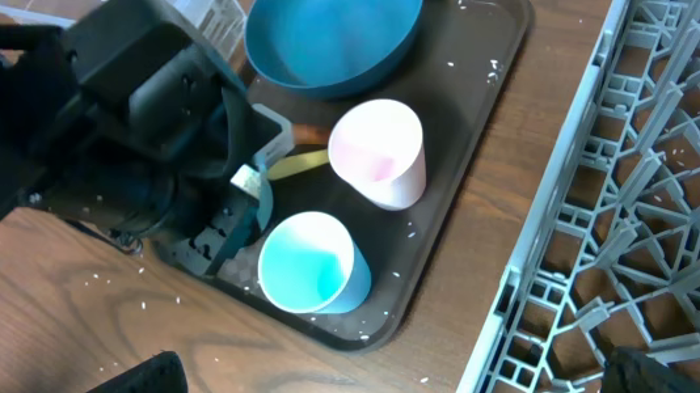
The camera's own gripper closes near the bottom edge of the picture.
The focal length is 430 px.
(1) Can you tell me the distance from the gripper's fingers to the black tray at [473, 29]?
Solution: 44.3 centimeters
